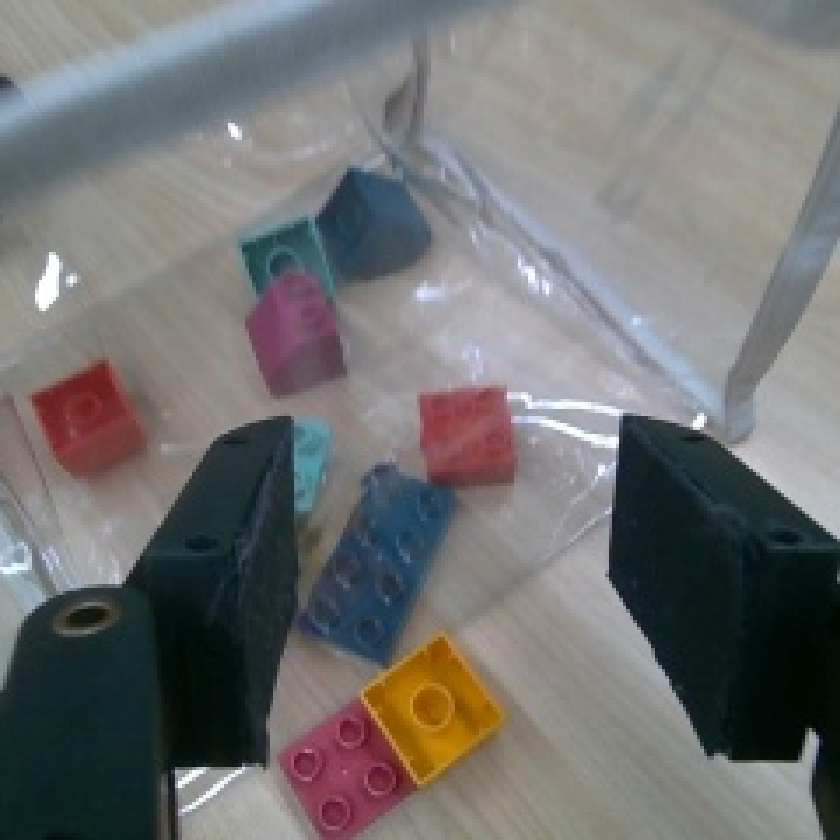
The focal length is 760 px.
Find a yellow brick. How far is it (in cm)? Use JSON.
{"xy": [432, 701], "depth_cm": 22.7}
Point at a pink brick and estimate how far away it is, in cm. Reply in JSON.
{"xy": [344, 768], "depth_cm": 22.7}
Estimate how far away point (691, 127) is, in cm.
34.5
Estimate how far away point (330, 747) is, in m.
0.23
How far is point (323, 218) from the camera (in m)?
0.32
